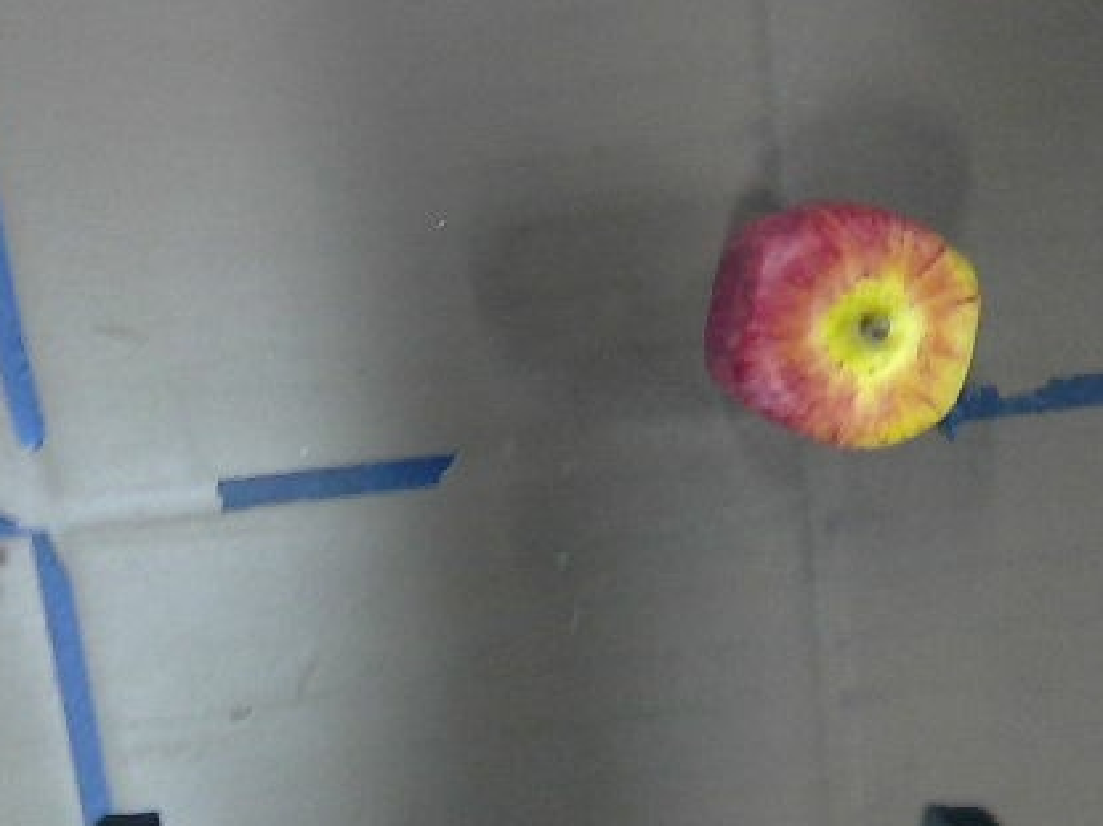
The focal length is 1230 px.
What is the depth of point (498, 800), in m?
0.40
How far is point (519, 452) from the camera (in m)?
0.38
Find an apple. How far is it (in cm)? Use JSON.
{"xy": [846, 312], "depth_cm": 31.2}
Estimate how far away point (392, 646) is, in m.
0.39
